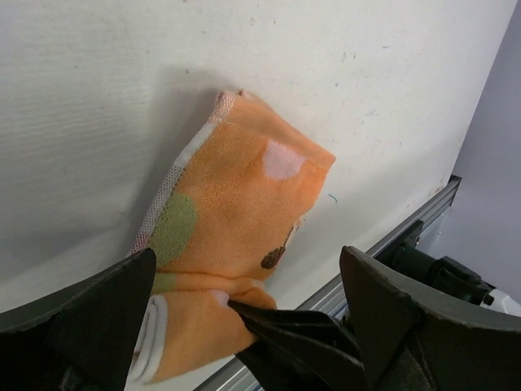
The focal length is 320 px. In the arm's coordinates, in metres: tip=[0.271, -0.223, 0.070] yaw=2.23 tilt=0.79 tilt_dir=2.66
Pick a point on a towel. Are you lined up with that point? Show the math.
Towel: at (234, 199)
Where the gripper would land if it went straight down: (194, 210)
Gap right in the image ≈ 0.026 m
Gap up in the image ≈ -0.002 m
Image right, in the arm's axes = (cos(yaw), sin(yaw)) = (cos(2.23), sin(2.23)) = (-0.612, 0.790)
Image up, in the arm's axes = (-sin(yaw), cos(yaw)) = (-0.790, -0.612)
Move = gap right × image right + gap up × image up = 0.026 × (-0.612, 0.790) + (-0.002) × (-0.790, -0.612) = (-0.014, 0.022) m
Goal = tip + move = (0.271, -0.223) + (-0.014, 0.022) = (0.257, -0.201) m
Distance to move = √((-0.014)² + 0.022²) = 0.026 m
Lined up (within 0.02 m)? 0.026 ≥ 0.02, so no
